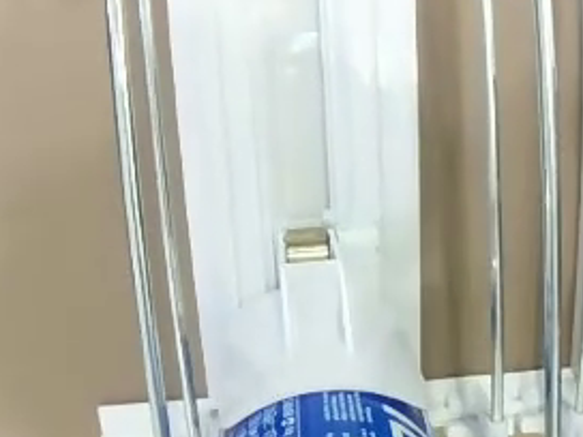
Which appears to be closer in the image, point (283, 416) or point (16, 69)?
point (283, 416)

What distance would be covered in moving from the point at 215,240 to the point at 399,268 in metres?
0.054

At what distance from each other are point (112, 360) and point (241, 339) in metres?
0.044

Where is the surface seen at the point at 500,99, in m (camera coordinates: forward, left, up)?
(0.216, -0.059, 0.035)

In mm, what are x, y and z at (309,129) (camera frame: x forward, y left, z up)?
(213, -5, 25)

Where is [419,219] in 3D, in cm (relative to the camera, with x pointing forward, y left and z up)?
(22.0, -3.6, 0.0)

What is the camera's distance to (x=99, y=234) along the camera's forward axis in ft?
0.726

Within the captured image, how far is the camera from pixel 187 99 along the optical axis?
21.1 cm

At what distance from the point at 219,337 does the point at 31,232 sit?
6.4cm

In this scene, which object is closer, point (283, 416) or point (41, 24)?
point (283, 416)

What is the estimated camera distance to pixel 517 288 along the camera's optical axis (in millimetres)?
229

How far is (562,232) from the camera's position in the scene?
0.224m

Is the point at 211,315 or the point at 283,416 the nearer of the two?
the point at 283,416

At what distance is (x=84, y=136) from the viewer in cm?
21.5

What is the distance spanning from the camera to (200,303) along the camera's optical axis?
0.225 m

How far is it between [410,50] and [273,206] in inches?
2.28

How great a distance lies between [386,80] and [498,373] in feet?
0.314

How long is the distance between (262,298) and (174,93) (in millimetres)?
63

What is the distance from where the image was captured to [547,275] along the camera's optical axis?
0.227 metres

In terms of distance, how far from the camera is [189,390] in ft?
0.757

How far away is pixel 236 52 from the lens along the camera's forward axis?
208 mm
